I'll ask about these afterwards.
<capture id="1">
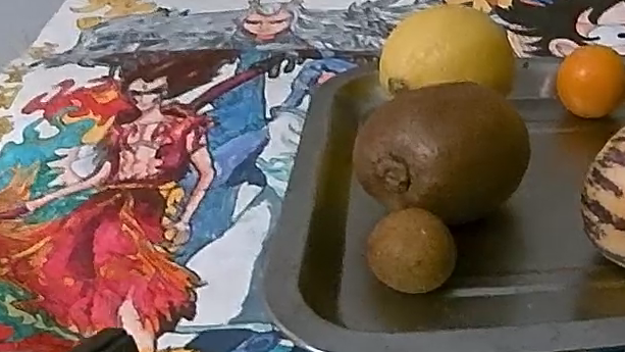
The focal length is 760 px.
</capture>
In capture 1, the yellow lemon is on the right.
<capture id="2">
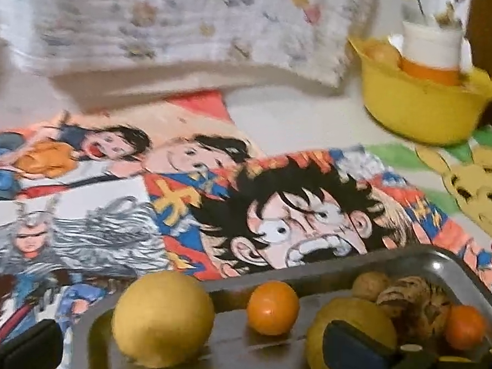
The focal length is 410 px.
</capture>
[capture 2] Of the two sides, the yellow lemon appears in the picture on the left.
